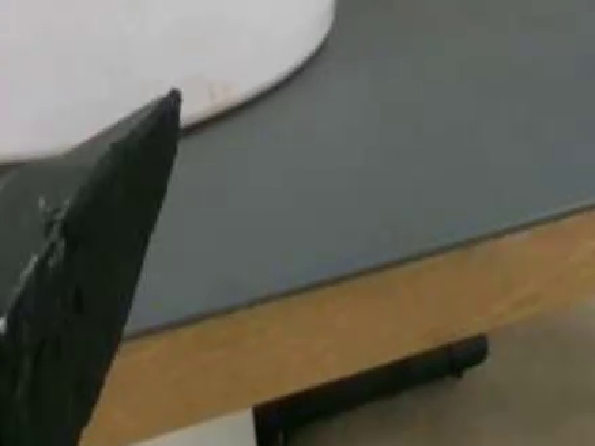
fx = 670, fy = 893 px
- How far off is the point at (300, 12) from whoever took this picture (centimetres)? A rough figure will do.
- 23 centimeters.
- How much further from the lens than the point at (29, 371) is the point at (384, 239) (centimetres)? A rough figure will do.
- 9 centimeters.
- Give me the depth of the point at (185, 350). I need it in centimetres. A rough figure will do.
- 16 centimeters.
- what is distance of the point at (11, 18) to the camera
I need it in centimetres. A rough figure will do.
- 19 centimeters.
- What's the as-the-crow-flies distance from the point at (185, 350) to the point at (300, 12) (centimetres)? A rough figure will do.
- 10 centimeters.
- how far away is the point at (210, 49) from the camera in this shot
I need it in centimetres. A rough figure will do.
- 21 centimeters.
- Estimate the real-world distance between the point at (384, 239) and the point at (29, 371). I need it in centimetres. A rough figure will do.
- 10 centimeters.
